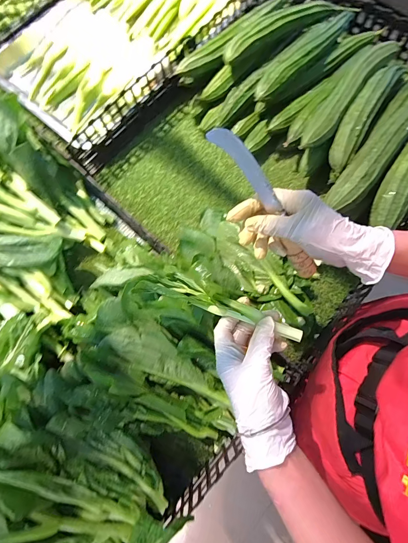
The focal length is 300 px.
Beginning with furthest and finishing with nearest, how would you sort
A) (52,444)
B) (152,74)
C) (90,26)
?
(90,26)
(152,74)
(52,444)

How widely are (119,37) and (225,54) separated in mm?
332

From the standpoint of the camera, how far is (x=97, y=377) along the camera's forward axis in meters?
0.412

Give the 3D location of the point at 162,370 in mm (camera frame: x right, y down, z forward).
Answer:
(-63, 154, 477)

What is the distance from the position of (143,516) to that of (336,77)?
2.901 feet

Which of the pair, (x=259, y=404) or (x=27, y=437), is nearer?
(x=259, y=404)

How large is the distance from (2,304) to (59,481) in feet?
0.971

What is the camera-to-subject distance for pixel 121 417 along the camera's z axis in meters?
0.485

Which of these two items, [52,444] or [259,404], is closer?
[259,404]

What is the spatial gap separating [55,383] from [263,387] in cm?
35.4

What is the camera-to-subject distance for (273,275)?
545 mm

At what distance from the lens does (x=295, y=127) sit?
599 mm

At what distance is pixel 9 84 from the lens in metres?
0.754

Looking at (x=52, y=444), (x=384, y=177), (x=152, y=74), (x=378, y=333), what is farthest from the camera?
(x=152, y=74)

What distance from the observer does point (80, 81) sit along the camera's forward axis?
75.9 centimetres

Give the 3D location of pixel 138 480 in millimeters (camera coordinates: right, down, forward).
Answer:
(-105, 336, 498)

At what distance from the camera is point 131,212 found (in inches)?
26.22

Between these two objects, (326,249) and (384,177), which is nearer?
(326,249)

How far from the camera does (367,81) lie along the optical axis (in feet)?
1.932

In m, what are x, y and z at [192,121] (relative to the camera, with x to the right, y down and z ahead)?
(-0.026, -0.356, 0.720)

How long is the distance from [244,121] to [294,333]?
52.8cm

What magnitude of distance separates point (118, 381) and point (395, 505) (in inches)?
13.12

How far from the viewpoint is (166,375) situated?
478 millimetres
